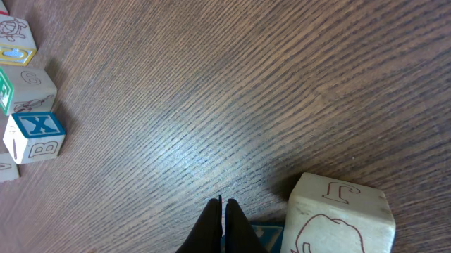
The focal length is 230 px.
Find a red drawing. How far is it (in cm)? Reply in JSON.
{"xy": [320, 225], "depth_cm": 7.3}
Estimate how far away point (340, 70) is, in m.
0.092
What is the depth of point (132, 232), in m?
0.166
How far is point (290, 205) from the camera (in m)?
0.077
